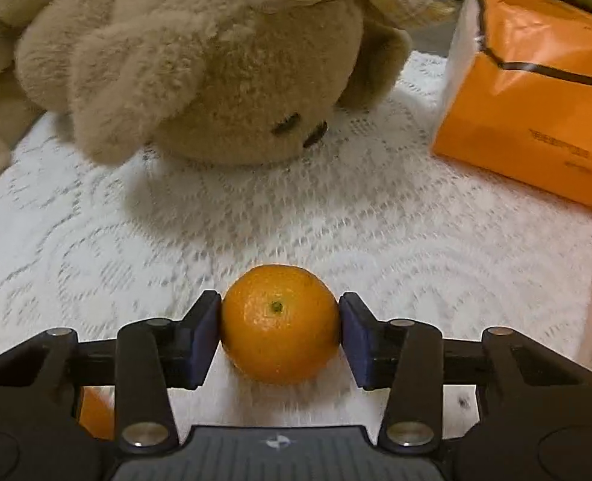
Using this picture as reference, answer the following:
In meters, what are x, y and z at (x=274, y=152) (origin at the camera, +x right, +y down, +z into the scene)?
(-0.010, -0.041, 0.207)

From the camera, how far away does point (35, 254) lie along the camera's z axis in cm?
20.1

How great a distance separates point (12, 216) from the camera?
21.4 centimetres

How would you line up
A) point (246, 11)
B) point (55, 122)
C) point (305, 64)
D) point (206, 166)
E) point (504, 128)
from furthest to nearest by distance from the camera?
1. point (55, 122)
2. point (206, 166)
3. point (504, 128)
4. point (305, 64)
5. point (246, 11)

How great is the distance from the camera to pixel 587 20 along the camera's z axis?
6.54 inches

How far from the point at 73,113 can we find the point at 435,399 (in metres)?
0.180

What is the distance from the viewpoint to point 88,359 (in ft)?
0.283

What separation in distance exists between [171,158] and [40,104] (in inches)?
3.51

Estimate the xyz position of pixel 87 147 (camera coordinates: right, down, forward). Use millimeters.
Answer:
(-89, -38, 175)

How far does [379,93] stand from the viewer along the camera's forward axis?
0.774ft

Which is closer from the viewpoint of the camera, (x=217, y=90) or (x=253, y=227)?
(x=217, y=90)

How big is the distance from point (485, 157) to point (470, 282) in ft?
0.218

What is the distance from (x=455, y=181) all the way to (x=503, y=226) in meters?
0.035

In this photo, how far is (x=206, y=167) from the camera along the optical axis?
22.7 cm

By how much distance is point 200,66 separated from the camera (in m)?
0.150

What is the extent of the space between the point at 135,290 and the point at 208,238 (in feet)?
0.135

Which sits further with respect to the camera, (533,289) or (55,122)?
(55,122)

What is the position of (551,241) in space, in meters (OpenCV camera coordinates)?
(0.129, 0.003, 0.202)

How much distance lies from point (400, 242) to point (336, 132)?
0.244 feet

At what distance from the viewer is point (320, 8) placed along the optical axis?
0.156 meters

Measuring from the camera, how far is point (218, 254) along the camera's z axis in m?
0.201

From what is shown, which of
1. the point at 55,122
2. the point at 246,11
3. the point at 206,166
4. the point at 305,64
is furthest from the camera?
the point at 55,122
